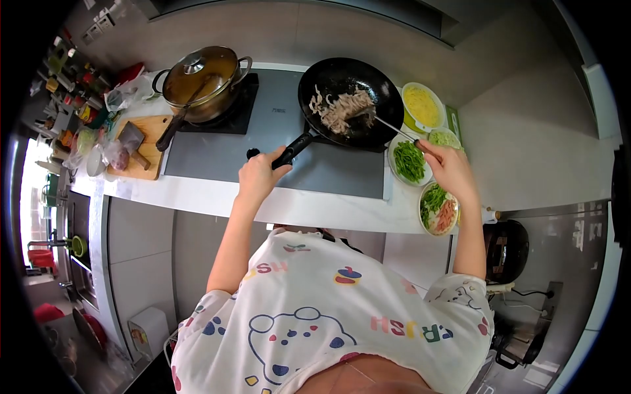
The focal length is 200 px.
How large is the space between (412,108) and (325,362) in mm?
801

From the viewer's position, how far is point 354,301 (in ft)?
0.812

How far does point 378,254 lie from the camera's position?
4.858ft

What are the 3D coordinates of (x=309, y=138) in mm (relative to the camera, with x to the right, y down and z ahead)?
(-28, -143, 483)

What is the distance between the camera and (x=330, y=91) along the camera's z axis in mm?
594

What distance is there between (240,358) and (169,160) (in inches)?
26.46

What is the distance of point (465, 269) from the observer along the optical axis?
0.318m

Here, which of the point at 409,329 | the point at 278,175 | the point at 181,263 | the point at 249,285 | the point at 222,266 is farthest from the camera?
the point at 181,263

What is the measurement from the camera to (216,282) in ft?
1.112

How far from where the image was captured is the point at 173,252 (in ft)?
4.065

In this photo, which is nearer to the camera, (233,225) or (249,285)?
(249,285)

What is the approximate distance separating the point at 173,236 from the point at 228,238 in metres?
1.342

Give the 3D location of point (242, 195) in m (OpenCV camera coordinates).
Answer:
(-0.151, -0.001, 0.372)

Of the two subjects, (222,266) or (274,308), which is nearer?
(274,308)

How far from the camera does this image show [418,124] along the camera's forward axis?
629mm

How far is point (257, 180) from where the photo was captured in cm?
37.5

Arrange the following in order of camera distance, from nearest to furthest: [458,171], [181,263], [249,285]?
[249,285] < [458,171] < [181,263]

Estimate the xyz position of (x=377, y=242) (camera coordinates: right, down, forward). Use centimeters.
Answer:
(49.4, 39.7, 168.0)

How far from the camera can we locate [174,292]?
3.892ft

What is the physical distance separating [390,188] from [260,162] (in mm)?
456

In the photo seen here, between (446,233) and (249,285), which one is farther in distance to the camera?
(446,233)

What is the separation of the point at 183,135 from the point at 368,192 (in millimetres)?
675

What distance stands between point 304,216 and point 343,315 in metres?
0.422
